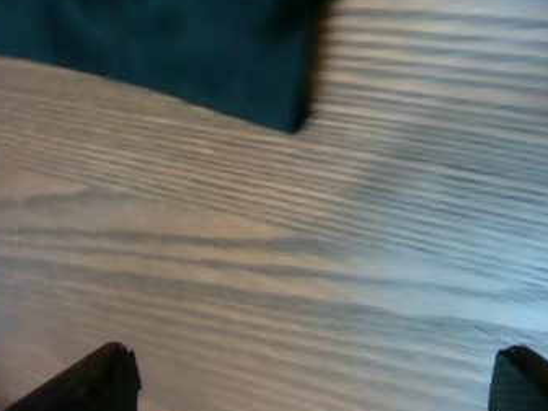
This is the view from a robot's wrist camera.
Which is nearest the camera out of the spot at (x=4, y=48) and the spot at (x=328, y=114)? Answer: The spot at (x=328, y=114).
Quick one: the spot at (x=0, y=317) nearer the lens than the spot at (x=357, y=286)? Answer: No.
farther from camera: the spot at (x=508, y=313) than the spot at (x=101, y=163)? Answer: No.
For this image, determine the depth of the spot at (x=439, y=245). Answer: Approx. 156 millimetres.
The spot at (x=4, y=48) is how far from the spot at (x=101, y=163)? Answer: Approx. 64 millimetres.
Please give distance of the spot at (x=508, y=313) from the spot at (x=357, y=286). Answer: Approx. 48 millimetres.
